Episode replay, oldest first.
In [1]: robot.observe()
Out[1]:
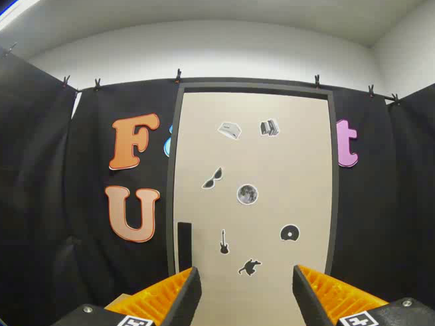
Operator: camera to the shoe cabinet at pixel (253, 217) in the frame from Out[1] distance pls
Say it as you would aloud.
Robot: forty centimetres
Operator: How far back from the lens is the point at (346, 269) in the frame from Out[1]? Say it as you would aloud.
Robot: eighty-nine centimetres
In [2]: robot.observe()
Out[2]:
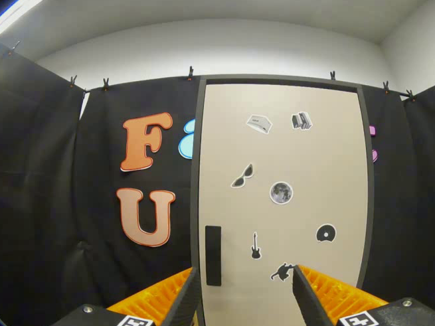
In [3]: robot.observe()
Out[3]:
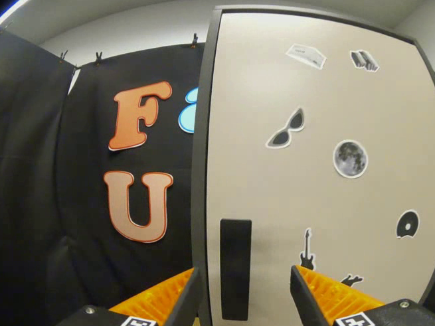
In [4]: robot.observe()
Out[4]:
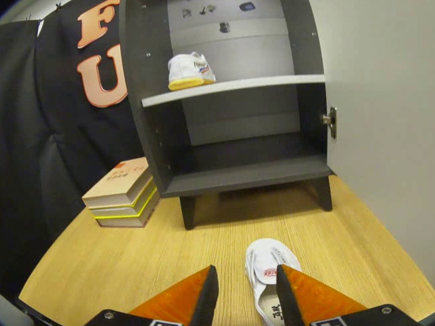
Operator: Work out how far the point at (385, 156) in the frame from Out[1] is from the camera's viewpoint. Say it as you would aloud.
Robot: ninety-eight centimetres
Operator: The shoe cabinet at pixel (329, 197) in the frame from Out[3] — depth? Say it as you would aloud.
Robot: nineteen centimetres
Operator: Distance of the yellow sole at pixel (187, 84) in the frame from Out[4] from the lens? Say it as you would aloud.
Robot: thirty-five centimetres
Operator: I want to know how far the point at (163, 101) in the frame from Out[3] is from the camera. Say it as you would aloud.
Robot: eighty-three centimetres
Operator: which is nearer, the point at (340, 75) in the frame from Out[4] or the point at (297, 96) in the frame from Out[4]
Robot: the point at (340, 75) in the frame from Out[4]
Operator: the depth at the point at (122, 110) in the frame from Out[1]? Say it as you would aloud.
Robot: one hundred twelve centimetres
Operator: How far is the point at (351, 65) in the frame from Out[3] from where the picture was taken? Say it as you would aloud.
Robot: twenty centimetres
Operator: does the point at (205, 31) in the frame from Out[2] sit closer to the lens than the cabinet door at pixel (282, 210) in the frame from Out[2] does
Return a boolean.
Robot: false
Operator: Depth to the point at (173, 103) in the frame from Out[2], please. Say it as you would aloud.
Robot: one hundred seven centimetres
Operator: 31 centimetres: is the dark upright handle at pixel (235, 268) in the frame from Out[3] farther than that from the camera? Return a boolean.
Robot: false
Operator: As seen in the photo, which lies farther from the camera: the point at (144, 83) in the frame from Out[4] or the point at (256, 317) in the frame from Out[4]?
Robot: the point at (144, 83) in the frame from Out[4]
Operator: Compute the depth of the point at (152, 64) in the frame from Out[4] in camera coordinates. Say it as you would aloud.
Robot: forty centimetres
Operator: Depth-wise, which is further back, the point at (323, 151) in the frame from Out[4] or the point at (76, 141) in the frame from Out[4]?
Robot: the point at (76, 141) in the frame from Out[4]
